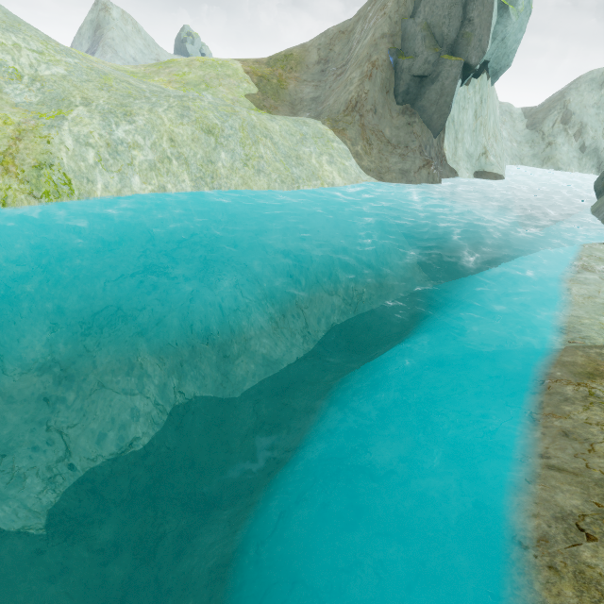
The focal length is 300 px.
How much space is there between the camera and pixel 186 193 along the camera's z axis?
1562 cm

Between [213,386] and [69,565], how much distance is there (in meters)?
6.69

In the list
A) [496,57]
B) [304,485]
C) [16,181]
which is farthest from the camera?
[496,57]

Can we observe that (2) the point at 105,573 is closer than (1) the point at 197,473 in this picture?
Yes

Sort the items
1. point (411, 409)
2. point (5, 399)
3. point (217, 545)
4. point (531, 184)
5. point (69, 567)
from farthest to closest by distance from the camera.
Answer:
point (531, 184), point (5, 399), point (69, 567), point (217, 545), point (411, 409)

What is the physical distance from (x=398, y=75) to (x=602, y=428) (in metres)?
27.8

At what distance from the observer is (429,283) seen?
1981cm

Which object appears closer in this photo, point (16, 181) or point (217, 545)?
point (217, 545)

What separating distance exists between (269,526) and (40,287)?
11641mm

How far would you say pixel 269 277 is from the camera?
49.5ft

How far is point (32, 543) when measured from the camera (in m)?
8.78

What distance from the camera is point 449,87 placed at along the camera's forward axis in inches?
923

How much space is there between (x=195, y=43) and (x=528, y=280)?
7420 cm

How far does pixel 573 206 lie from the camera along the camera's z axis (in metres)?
40.6

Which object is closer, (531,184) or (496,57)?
(496,57)

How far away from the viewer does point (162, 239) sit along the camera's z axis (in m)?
14.3

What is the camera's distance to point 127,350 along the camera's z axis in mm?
11719

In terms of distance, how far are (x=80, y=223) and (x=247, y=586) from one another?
1408 cm

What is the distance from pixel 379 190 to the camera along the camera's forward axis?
2228 centimetres

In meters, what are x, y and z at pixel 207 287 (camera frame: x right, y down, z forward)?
(-4.05, -0.63, 12.91)

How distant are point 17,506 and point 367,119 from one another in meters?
29.2

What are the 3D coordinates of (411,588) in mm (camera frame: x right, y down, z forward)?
(1579, 4149, 4375)

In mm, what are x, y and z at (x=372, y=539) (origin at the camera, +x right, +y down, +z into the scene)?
(1208, 4077, 5188)
